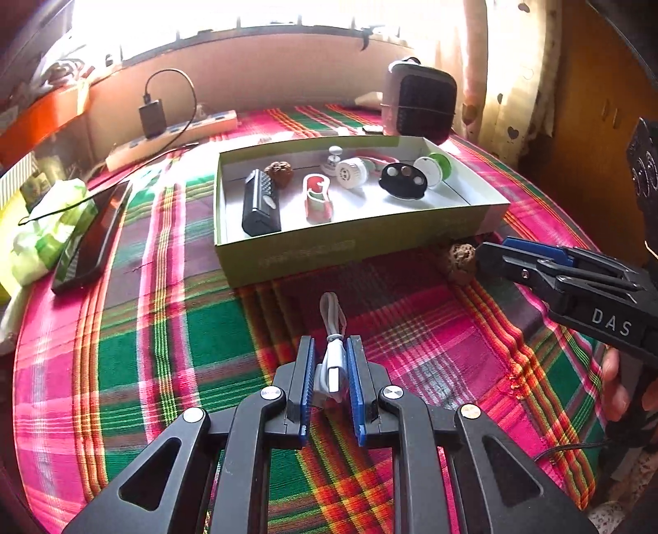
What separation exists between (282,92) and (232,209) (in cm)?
46.8

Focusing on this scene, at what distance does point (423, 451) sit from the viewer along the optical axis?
1.98 inches

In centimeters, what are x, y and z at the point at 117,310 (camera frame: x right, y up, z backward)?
(-15.1, -2.3, -13.4)

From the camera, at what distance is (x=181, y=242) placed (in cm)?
17.8

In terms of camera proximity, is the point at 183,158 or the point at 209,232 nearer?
the point at 209,232

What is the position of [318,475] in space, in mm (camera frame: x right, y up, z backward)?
(-5, -88, -89)

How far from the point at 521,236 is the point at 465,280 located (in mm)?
136

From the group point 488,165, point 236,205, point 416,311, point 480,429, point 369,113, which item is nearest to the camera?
point 480,429

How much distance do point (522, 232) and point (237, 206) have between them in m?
0.296

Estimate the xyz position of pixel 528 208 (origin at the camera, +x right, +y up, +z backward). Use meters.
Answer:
(0.276, 0.098, -0.260)

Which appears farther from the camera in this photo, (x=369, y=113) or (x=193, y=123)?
(x=369, y=113)

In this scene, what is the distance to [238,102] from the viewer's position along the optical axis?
452 millimetres

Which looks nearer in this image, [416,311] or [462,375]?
[462,375]

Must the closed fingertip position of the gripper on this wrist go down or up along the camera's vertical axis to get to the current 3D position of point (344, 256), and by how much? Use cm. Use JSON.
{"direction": "up", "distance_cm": 4.9}

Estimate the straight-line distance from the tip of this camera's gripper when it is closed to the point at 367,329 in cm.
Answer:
2.4

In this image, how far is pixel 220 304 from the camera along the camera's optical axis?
0.144 m

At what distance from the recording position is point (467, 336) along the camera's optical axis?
0.138 m

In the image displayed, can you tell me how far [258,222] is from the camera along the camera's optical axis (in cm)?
16.1

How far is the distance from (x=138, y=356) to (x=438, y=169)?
0.969 feet

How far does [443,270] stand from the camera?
0.167 m

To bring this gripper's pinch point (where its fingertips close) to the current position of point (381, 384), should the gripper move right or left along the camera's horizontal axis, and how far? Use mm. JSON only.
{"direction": "right", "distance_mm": 19}

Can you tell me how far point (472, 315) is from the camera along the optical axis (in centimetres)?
14.8

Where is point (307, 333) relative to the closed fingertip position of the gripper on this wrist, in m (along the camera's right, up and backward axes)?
(-0.011, 0.005, -0.006)

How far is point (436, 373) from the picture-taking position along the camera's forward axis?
0.404 ft

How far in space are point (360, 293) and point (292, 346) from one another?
54 millimetres

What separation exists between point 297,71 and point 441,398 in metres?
0.657

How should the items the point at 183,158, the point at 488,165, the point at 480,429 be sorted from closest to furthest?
the point at 480,429 < the point at 183,158 < the point at 488,165
